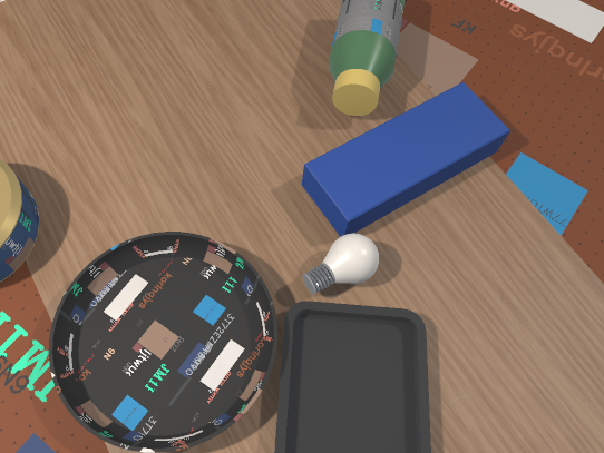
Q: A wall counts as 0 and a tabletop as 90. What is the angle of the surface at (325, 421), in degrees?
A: approximately 90°
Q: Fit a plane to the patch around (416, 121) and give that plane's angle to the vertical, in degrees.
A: approximately 90°
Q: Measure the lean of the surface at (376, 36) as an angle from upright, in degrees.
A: approximately 76°
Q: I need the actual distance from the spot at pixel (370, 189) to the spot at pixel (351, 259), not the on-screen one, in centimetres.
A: approximately 5 centimeters
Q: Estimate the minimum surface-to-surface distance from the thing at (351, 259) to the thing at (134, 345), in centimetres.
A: approximately 2 centimeters
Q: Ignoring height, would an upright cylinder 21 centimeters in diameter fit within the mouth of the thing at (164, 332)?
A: no
